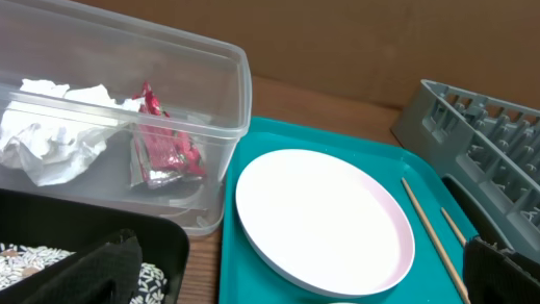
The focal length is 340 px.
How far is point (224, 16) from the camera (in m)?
0.55
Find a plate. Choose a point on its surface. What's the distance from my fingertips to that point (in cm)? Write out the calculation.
Where the fingertips would meet: pixel (300, 248), depth ≈ 9.5 cm
Plate: pixel (325, 221), depth ≈ 35.0 cm
Ahead = object depth − fingertip depth = 35.0 − 9.5 = 25.5 cm
Right of the fingertips ≈ 2.2 cm
Down from the fingertips ≈ 6.2 cm
Total distance = √(ahead² + right² + down²) = √(25.5² + 2.2² + 6.2²) = 26.3 cm
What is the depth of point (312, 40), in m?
0.60
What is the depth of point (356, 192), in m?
0.40
